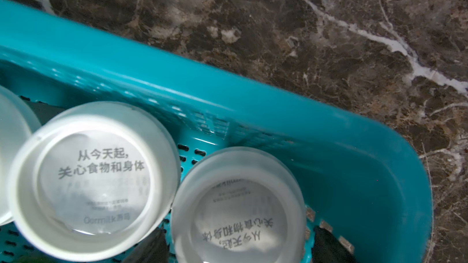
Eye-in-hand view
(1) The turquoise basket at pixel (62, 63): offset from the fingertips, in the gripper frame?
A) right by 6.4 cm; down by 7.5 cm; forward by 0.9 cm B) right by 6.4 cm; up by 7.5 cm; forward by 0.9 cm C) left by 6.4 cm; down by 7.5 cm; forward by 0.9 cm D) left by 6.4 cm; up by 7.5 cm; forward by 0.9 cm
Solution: D
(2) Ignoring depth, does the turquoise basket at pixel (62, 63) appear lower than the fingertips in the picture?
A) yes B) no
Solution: B
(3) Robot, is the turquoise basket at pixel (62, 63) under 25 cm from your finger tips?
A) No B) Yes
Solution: B
